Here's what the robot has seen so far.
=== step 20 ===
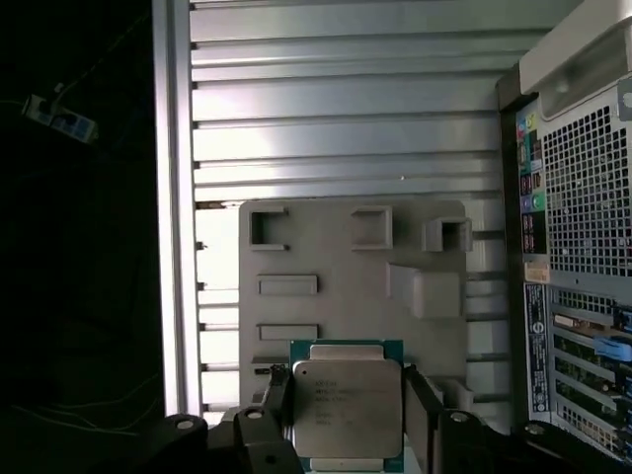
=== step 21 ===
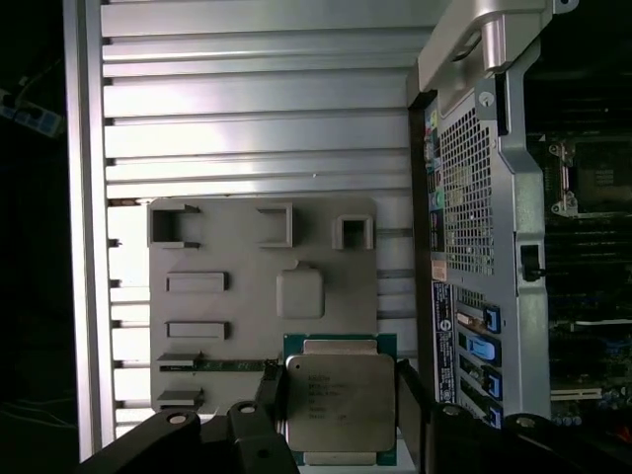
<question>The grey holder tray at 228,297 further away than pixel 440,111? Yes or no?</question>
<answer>yes</answer>
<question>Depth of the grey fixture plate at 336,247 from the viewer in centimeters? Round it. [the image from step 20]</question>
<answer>38</answer>
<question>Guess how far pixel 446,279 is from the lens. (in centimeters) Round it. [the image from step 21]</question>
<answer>32</answer>
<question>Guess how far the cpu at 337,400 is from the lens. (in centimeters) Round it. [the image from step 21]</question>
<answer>15</answer>
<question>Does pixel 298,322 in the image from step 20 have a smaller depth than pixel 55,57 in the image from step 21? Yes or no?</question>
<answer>yes</answer>
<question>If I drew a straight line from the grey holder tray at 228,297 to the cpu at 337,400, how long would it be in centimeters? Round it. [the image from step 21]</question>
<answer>24</answer>
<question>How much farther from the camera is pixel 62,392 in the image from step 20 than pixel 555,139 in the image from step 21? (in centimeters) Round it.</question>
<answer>86</answer>
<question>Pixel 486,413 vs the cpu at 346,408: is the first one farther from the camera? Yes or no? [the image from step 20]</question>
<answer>yes</answer>
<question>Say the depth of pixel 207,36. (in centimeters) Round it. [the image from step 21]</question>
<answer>38</answer>
